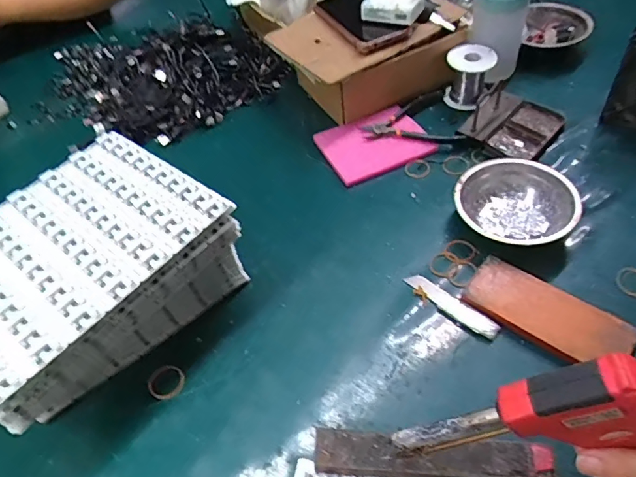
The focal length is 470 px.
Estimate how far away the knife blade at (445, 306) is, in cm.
49.4
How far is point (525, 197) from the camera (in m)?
0.524
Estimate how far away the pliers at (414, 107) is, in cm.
69.6
